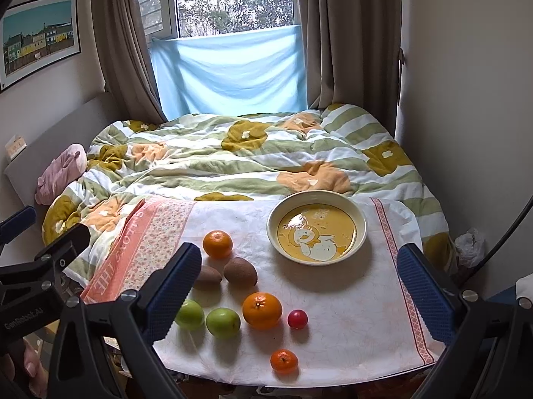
depth of the small orange fruit at (262, 309) Answer: It's about 29.4 centimetres away.
i wonder if the bowl is wider than 44 centimetres
(Y/N) Answer: N
camera to the striped quilt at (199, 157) distance pls Answer: Around 103.0 centimetres.
Please compute the straight-line distance between the bowl at (302, 198) and the small orange fruit at (262, 309). Answer: Approximately 27.5 centimetres.
